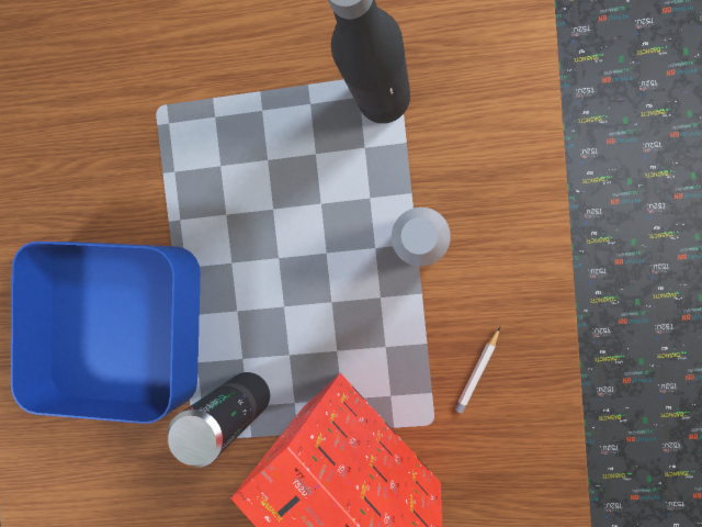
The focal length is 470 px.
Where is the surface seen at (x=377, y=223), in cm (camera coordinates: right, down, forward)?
(3.1, -4.5, 53.2)

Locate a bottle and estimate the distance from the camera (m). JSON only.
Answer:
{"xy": [371, 58], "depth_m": 0.366}

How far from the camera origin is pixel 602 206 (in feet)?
3.831

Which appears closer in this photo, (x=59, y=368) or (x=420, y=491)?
(x=420, y=491)

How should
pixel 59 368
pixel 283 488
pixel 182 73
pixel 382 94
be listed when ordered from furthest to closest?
pixel 59 368 > pixel 182 73 > pixel 382 94 > pixel 283 488

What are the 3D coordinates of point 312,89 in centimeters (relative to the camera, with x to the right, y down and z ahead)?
(-4.3, -19.7, 53.8)

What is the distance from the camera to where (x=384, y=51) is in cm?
36.6

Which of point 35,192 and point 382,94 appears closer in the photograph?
point 382,94

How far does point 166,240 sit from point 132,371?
6.38 inches

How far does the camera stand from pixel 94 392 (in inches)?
23.46

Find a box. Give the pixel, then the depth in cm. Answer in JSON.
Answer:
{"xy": [340, 471], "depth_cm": 37.9}

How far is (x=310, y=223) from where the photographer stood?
0.545 meters

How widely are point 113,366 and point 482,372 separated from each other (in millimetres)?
436

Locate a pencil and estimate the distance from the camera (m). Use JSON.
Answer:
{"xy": [476, 373], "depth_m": 0.512}

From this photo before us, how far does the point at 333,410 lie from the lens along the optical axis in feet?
1.496

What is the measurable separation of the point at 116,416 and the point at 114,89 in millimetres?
377

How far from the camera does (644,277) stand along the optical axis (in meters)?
1.157

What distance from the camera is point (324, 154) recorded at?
0.539 m

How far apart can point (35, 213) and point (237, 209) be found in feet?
0.836

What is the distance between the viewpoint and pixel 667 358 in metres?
1.155
